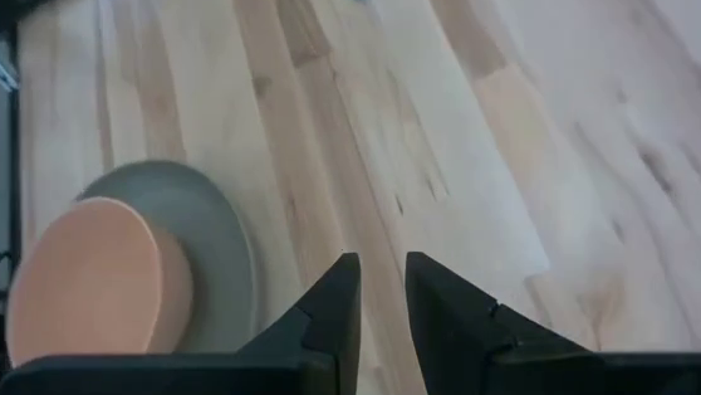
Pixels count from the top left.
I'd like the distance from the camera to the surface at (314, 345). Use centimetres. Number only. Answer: 6.0
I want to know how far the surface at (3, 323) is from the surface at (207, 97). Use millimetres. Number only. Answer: 304
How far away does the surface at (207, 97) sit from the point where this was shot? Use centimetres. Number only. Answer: 40.2
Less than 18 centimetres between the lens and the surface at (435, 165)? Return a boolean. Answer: False
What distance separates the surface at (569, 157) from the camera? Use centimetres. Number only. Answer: 27.8
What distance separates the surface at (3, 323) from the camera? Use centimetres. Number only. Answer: 39.6
